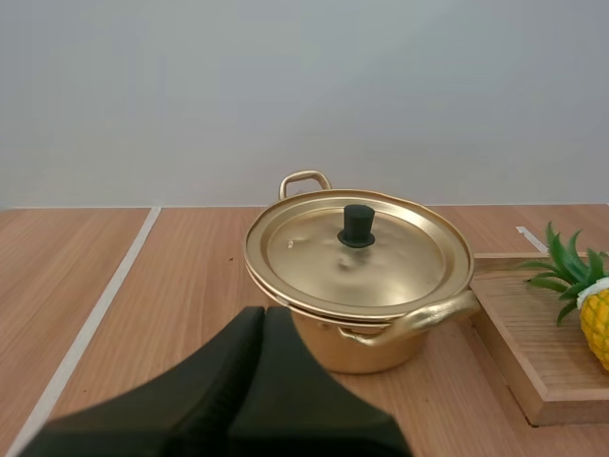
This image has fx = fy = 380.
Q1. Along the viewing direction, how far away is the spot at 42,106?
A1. 16.4 inches

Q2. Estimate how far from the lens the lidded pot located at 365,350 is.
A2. 9.8 inches

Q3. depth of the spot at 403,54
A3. 16.1 inches

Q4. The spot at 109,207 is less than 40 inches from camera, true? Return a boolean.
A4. True

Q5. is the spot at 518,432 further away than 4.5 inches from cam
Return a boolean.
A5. True

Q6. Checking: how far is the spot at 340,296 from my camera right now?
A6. 9.5 inches

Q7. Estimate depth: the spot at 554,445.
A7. 9.1 inches

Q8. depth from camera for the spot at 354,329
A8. 8.9 inches

